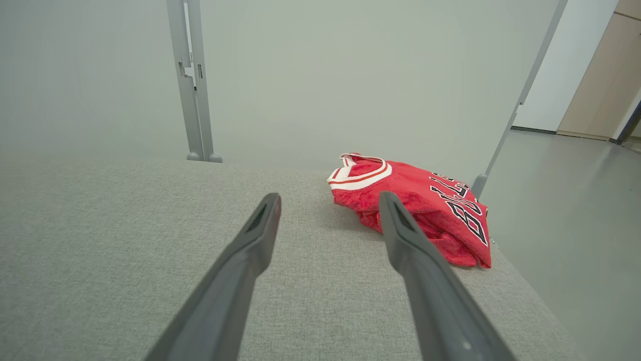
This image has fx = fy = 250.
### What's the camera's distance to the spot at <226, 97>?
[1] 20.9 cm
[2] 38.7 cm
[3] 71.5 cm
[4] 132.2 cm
3

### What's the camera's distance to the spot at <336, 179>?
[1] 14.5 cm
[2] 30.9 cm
2

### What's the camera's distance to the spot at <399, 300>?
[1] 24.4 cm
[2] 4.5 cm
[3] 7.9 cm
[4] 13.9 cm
1

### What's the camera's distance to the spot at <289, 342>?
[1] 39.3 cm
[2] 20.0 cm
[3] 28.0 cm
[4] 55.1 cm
2

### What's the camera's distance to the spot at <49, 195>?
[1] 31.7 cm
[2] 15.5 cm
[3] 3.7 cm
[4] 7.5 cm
1

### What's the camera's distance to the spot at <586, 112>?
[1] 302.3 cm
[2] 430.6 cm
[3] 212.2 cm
1

